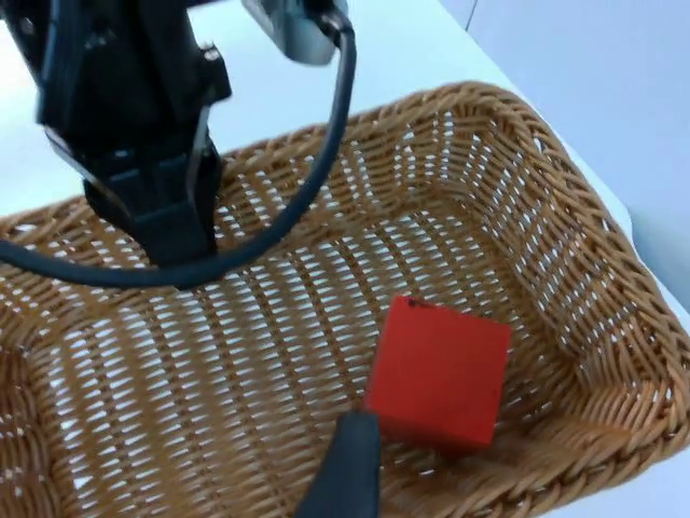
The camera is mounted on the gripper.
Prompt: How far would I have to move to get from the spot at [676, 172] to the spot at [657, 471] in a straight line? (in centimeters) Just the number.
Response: 25.0

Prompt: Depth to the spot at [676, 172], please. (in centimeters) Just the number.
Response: 56.9

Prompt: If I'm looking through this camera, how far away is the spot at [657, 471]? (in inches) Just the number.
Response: 20.4

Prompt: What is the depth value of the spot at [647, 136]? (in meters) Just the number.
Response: 0.579

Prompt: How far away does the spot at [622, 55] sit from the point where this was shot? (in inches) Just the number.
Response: 22.2

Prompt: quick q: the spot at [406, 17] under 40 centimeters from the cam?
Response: No.

